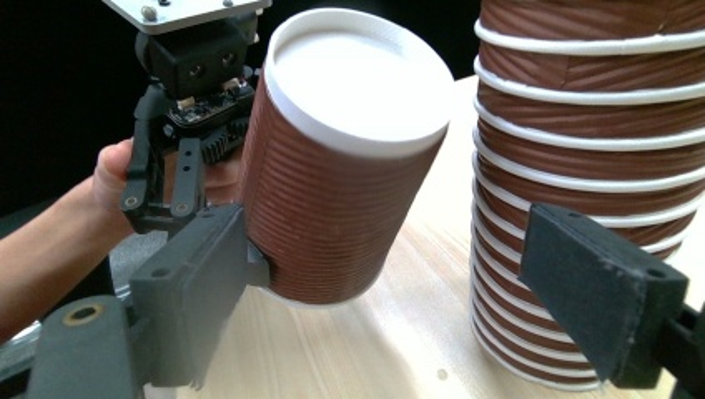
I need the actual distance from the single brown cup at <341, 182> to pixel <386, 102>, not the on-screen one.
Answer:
Looks like 2.9 cm.
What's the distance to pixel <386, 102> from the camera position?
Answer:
Around 11.4 cm.
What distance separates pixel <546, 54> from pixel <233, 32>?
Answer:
I get 14.7 cm.
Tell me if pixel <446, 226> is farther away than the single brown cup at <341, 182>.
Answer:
Yes
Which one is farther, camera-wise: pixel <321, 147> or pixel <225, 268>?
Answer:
Pixel <321, 147>, by depth.
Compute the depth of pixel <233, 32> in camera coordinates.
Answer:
Its depth is about 18.4 cm.
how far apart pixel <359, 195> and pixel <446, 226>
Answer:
About 20.8 cm, straight-line.
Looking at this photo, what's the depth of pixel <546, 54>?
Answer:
Somewhere near 11.0 cm.
